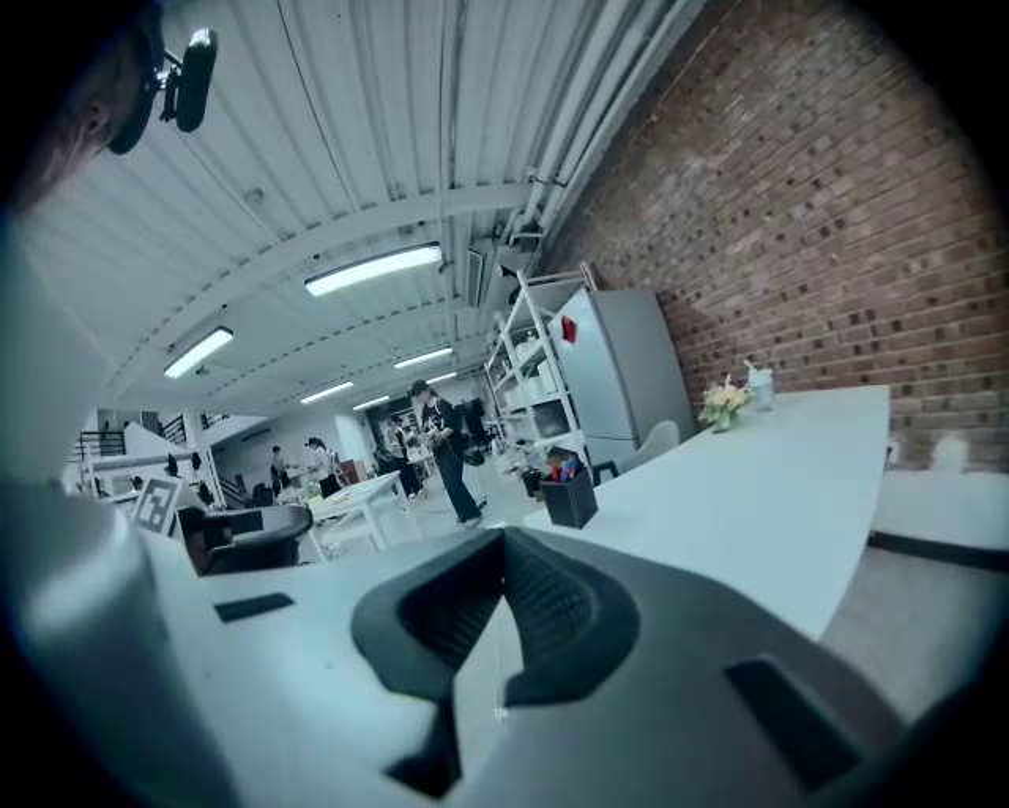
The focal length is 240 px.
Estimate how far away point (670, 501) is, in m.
0.466
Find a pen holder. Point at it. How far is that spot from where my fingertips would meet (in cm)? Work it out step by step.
Where the fingertips would meet: pixel (490, 521), depth ≈ 10.7 cm
Pen holder: pixel (569, 501), depth ≈ 49.5 cm
Forward = object depth - fingertip depth = 49.5 - 10.7 = 38.8 cm
Right of the fingertips ≈ 14.7 cm
Down from the fingertips ≈ 14.9 cm
Straight-line distance = √(forward² + right² + down²) = √(38.8² + 14.7² + 14.9²) = 44.1 cm
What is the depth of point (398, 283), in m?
2.667
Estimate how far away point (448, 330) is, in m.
4.139
